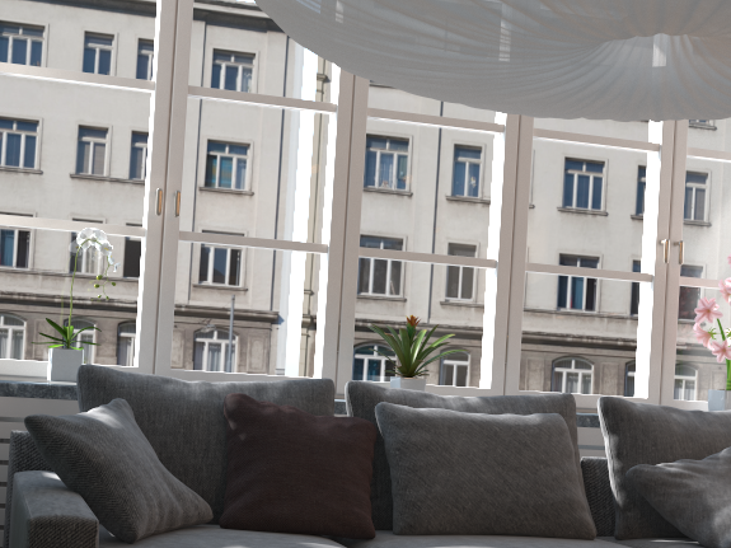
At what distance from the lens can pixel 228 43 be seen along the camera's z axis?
5891 centimetres

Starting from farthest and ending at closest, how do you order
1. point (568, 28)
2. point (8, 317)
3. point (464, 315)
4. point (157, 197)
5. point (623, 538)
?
point (8, 317) → point (464, 315) → point (157, 197) → point (623, 538) → point (568, 28)

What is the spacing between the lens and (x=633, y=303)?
5248 cm

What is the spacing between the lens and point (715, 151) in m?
4.82

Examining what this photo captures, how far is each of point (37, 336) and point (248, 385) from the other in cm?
5721

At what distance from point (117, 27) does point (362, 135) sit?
57665 millimetres

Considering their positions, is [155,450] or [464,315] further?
[464,315]

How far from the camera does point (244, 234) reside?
58.3m

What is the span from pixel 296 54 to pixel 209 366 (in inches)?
658

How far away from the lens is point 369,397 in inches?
143

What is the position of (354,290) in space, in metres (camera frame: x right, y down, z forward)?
(-0.04, 0.06, 4.25)

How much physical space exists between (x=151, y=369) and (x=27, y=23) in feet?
194

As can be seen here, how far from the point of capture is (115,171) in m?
58.9

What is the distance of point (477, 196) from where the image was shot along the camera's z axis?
179ft

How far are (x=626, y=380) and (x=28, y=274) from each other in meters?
30.7

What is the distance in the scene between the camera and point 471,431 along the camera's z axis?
3531 millimetres

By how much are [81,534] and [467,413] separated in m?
1.57

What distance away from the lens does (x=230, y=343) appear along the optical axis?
57.7 metres

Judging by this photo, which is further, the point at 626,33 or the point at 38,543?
the point at 38,543

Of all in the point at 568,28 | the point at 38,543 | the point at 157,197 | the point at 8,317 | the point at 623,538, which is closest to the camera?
the point at 568,28

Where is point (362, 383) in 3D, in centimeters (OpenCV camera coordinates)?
(-1, 36, 366)

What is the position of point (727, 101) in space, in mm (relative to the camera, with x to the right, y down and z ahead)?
(664, -316, 2174)
